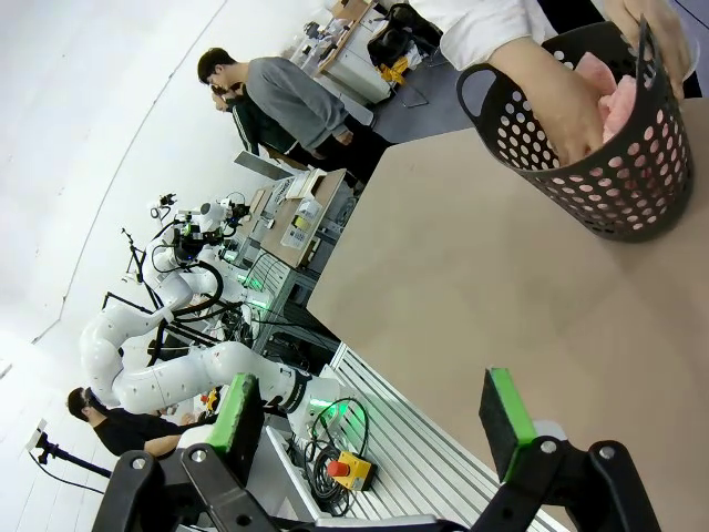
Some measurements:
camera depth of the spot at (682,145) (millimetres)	304
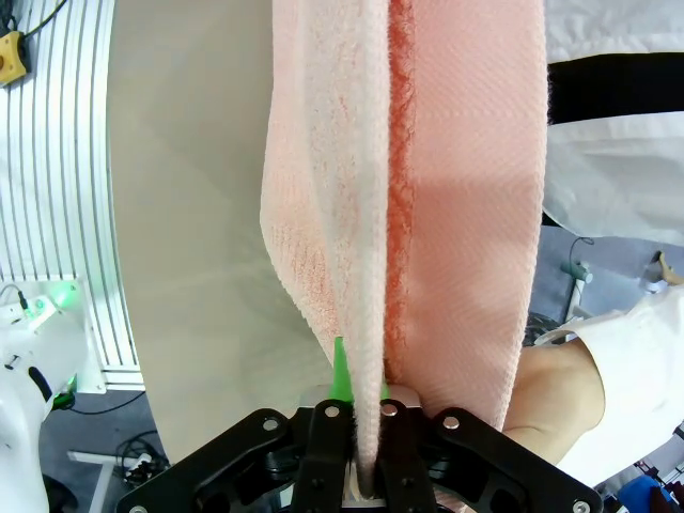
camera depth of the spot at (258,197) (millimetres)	462
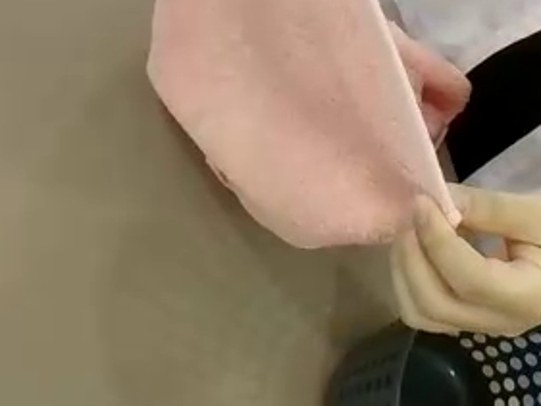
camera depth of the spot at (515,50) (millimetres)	718
